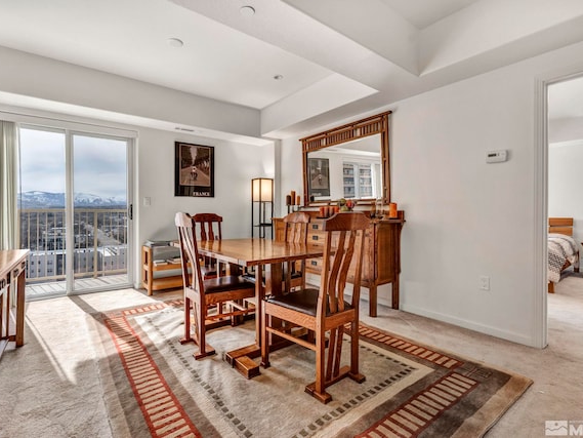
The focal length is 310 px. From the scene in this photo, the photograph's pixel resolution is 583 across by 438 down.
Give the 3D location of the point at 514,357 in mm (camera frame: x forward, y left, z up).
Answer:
(2212, -1546, -960)

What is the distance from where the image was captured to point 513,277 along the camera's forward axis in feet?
8.27

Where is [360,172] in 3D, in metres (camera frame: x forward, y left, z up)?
(3.69, -0.80, 0.55)

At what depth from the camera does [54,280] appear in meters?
3.69

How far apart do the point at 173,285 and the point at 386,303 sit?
262 centimetres

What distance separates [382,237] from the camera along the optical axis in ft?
10.3

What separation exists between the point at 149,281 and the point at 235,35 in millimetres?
2834

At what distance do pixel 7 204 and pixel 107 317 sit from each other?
1.74 metres

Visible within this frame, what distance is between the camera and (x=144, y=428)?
1.40 m

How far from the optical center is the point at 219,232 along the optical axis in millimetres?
3414

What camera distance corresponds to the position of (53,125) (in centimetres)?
348

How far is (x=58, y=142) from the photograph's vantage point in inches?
142

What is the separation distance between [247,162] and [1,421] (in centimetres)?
419

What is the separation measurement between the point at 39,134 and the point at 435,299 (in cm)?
467

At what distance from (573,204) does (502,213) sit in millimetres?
4146

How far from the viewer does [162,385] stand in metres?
1.75

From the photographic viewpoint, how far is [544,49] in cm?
229

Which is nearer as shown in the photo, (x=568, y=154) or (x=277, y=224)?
(x=277, y=224)

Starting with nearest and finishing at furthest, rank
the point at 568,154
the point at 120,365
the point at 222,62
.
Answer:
the point at 120,365, the point at 222,62, the point at 568,154

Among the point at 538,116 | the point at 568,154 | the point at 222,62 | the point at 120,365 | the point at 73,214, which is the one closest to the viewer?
the point at 120,365

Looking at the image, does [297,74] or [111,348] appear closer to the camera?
[111,348]

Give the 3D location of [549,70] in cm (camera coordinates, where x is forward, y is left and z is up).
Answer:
(233, -188, 108)

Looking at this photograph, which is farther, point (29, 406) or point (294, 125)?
point (294, 125)
